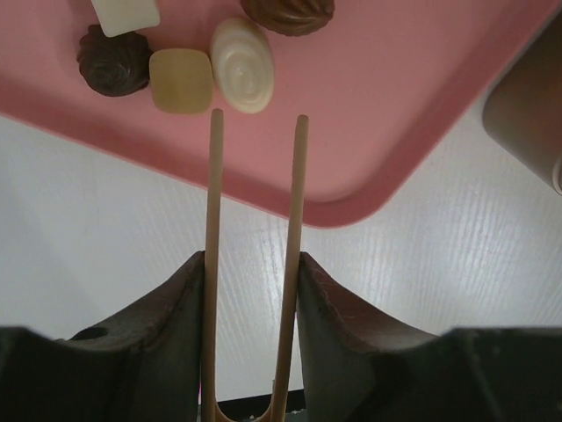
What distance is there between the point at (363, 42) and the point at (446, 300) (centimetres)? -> About 21.1 centimetres
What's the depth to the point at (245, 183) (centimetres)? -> About 19.7 centimetres
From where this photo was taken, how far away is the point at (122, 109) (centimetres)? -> About 16.6 centimetres
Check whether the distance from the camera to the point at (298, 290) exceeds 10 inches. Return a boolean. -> False
